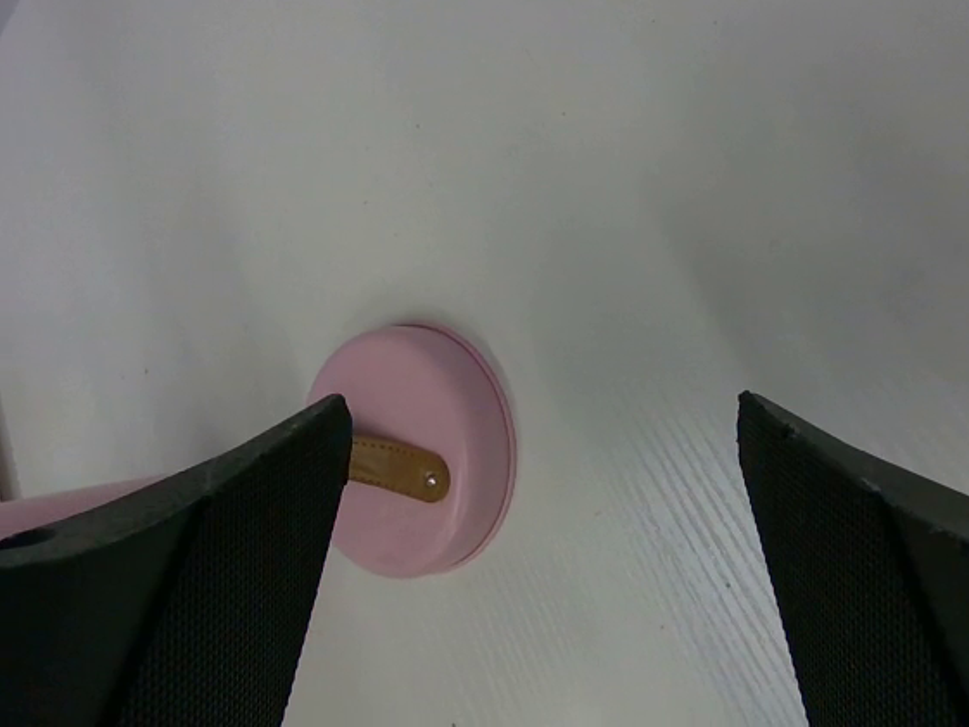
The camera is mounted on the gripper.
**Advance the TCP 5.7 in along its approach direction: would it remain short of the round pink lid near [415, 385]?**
no

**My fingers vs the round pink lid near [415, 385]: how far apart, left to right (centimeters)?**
left: 4.9

